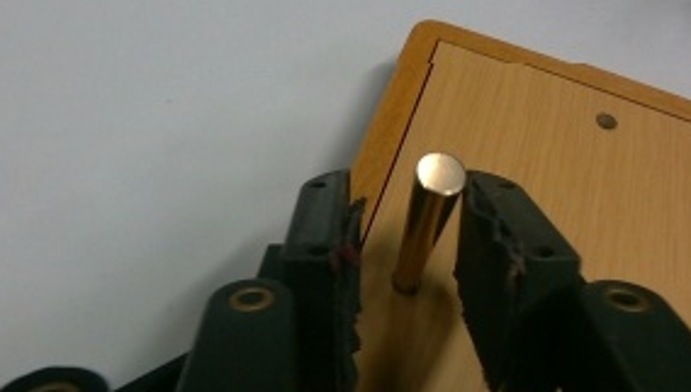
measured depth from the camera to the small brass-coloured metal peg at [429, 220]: 0.08 m
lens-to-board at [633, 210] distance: 0.13 m
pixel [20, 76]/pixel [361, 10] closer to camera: pixel [20, 76]
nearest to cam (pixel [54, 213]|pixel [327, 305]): pixel [327, 305]
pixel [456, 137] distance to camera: 0.14 m
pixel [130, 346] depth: 0.12 m
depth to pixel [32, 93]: 0.16 m
